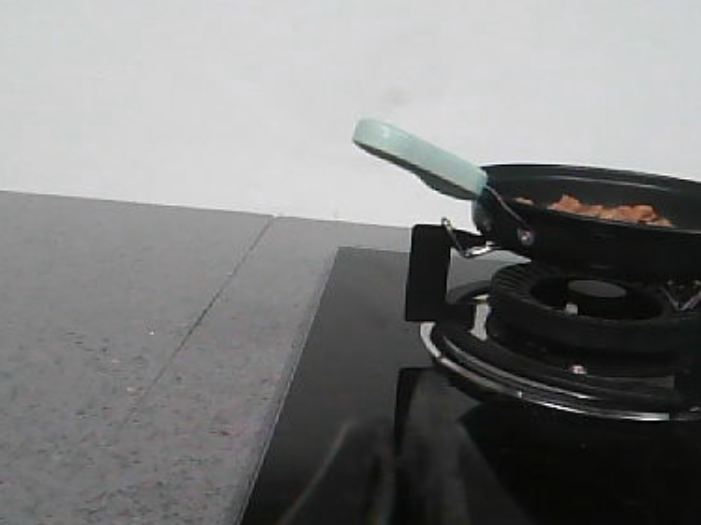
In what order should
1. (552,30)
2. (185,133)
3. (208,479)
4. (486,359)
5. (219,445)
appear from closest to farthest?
(208,479) → (219,445) → (486,359) → (552,30) → (185,133)

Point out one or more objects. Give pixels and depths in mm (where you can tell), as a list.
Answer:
- pale green handle (415,156): 361 mm
- black frying pan (636,219)

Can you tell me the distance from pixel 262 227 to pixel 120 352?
0.908 feet

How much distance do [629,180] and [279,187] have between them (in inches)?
12.24

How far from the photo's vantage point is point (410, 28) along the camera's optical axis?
69.6 centimetres

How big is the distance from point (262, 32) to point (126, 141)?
13.9cm

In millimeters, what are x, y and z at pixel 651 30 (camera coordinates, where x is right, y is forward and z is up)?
(227, 683, 175)

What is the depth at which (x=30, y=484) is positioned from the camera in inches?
12.83

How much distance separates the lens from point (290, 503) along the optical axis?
12.48 inches

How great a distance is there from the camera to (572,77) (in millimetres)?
698

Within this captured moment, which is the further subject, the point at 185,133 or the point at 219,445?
the point at 185,133

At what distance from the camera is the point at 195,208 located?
29.59 inches

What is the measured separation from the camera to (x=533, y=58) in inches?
27.39

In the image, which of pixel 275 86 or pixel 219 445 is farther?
pixel 275 86

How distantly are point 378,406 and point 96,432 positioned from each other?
116 millimetres

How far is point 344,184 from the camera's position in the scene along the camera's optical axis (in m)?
0.738

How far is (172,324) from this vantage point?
49.0cm

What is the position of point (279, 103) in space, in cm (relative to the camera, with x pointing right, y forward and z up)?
(-5.5, 72.1, 12.3)
